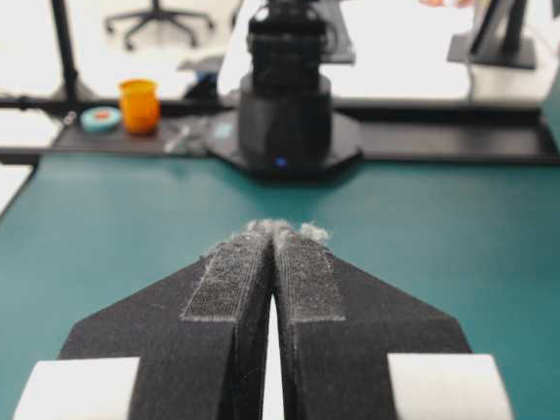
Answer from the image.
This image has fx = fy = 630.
**Estimate the distance between the camera and the surface at column 529, row 359. In meters, please. No need to be exact. Answer in a sentence.**
That's 0.52 meters.

**The surface at column 47, row 79 or the surface at column 57, row 248: which one is farther away from the camera? Tell me briefly.**
The surface at column 47, row 79, I'd say.

**Less than 1.3 meters between the lens and the surface at column 75, row 125?**
Yes

**how far apart the surface at column 75, row 125 and the surface at column 57, row 248
In meters, please. No need to be exact. Tell me briefly.**
Roughly 0.30 meters.

**What depth would a depth sensor at the camera report for the surface at column 364, row 63 (meters)? No need to be exact. Answer in a sentence.**
The camera is 1.13 meters from the surface at column 364, row 63.

**Who is nearer to the camera, the surface at column 479, row 89 or the surface at column 152, row 216? Answer in a sentence.**
The nearer one is the surface at column 152, row 216.

